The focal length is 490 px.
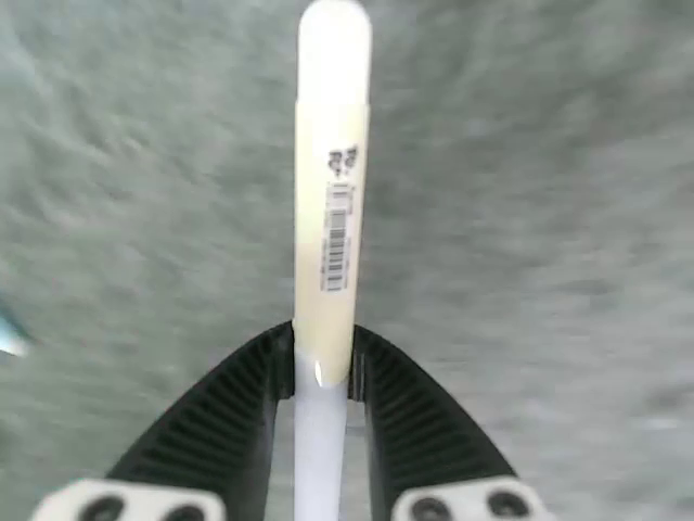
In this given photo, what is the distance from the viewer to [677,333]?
0.174 meters

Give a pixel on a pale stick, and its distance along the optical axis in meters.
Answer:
(331, 195), 0.103 meters

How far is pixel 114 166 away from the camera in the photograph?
0.146 metres

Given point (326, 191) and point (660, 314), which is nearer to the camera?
point (326, 191)

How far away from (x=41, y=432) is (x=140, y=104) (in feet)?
0.402

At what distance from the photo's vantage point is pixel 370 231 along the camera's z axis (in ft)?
0.511

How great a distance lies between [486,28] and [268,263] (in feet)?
0.309

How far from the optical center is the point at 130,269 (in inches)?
6.18

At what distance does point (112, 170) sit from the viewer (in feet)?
0.482

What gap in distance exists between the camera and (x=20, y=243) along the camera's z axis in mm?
153

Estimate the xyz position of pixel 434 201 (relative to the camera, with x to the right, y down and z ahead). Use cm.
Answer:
(2.4, -1.9, 15.3)

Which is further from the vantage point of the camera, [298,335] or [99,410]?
[99,410]

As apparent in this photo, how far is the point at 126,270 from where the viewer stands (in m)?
0.157

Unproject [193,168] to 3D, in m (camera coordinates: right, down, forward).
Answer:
(-0.049, -0.028, 0.147)

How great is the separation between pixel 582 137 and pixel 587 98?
0.037 ft

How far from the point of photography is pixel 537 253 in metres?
0.161

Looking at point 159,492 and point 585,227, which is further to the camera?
point 585,227

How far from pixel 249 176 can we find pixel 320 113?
0.057m
